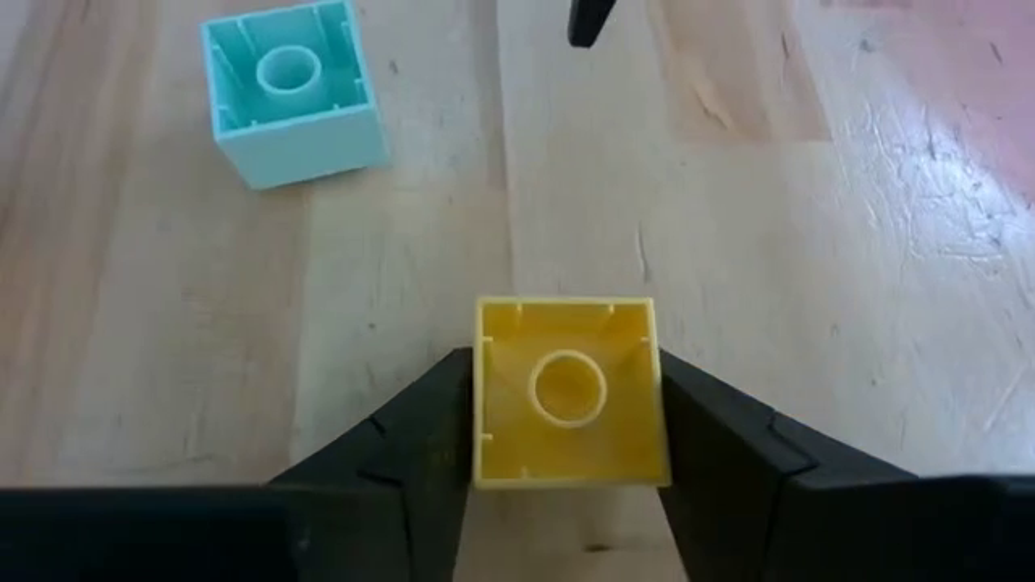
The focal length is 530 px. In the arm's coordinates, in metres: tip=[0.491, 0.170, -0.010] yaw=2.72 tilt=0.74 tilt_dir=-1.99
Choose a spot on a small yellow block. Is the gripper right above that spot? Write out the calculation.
Small yellow block: pixel (570, 388)
Spot straight below the gripper: (565, 380)
Offset right in the picture ≈ 0.000 m
Offset up in the picture ≈ -0.004 m
Picture right, in the arm's axes = (cos(yaw), sin(yaw)) = (cos(2.72), sin(2.72)) = (-0.912, 0.409)
Picture up, in the arm's axes = (-sin(yaw), cos(yaw)) = (-0.409, -0.912)
Move = offset right · picture right + offset up · picture up = 0.000 · (-0.912, 0.409) + (-0.004) · (-0.409, -0.912) = (0.002, 0.004) m
New position = tip + move = (0.491, 0.170) + (0.002, 0.004) = (0.493, 0.174) m
Length of the move = √(0.002² + 0.004²) = 0.004 m
Lined up (within 0.02 m)? 0.004 < 0.02, so yes
